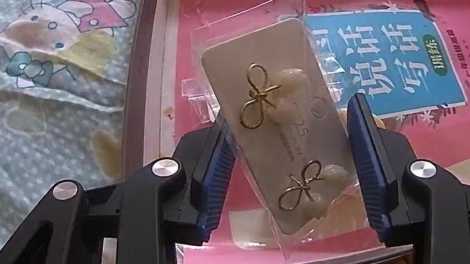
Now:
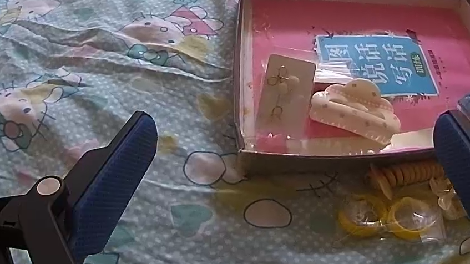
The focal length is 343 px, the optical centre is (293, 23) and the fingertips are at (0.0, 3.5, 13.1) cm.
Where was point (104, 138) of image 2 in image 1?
out of view
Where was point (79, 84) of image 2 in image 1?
out of view
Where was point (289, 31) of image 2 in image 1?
[236, 13]
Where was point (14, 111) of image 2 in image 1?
out of view
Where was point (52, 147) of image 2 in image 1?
out of view
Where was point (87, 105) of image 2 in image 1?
out of view
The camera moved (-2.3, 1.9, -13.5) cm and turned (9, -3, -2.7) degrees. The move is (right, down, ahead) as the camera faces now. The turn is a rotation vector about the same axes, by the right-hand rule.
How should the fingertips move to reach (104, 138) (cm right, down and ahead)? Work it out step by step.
In image 1: out of view, so can't triangulate
Estimated depth ≈ 23.3 cm
Right of the camera ≈ -15.1 cm
Down from the camera ≈ 9.3 cm
Offset = (right, down, depth) - fingertips = (-15.1, 9.3, 23.3) - (0.0, 3.5, 13.1) = (-15.1, 5.8, 10.2) cm
Between the fingers? no
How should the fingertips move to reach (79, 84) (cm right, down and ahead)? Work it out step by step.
In image 1: out of view, so can't triangulate
Estimated depth ≈ 26.4 cm
Right of the camera ≈ -19.5 cm
Down from the camera ≈ 5.6 cm
Offset = (right, down, depth) - fingertips = (-19.5, 5.6, 26.4) - (0.0, 3.5, 13.1) = (-19.5, 2.1, 13.3) cm
Between the fingers? no
